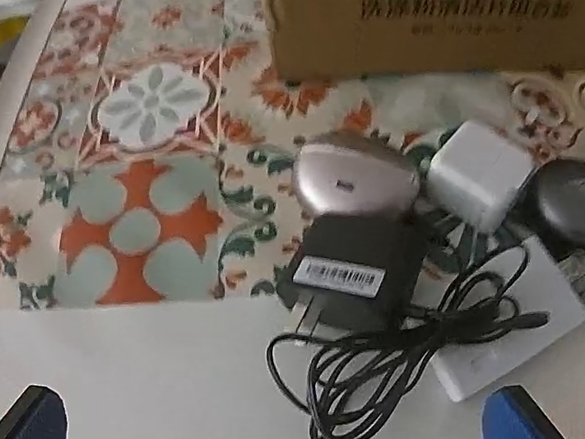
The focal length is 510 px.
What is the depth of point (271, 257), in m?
0.249
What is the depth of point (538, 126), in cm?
27.4
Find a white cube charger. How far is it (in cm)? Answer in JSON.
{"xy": [477, 173], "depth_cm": 22.6}
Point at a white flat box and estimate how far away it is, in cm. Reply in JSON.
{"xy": [514, 343], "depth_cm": 19.8}
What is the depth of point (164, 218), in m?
0.267
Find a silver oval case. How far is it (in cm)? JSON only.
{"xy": [353, 173], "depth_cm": 23.5}
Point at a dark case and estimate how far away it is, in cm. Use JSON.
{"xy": [576, 198], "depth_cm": 21.6}
